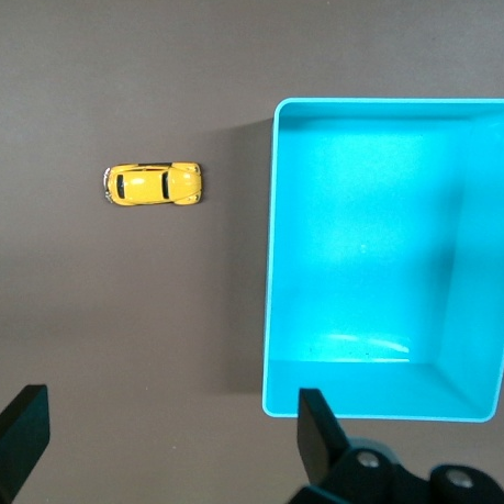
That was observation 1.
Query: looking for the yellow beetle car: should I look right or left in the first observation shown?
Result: Left.
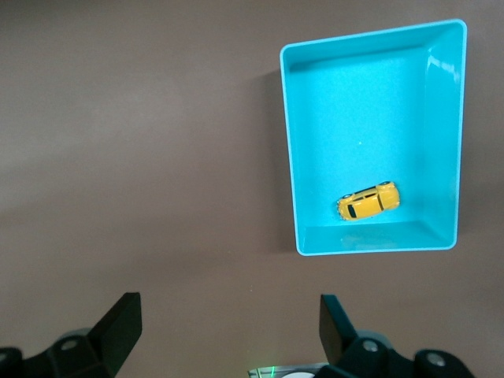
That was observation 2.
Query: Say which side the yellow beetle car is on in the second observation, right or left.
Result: Right.
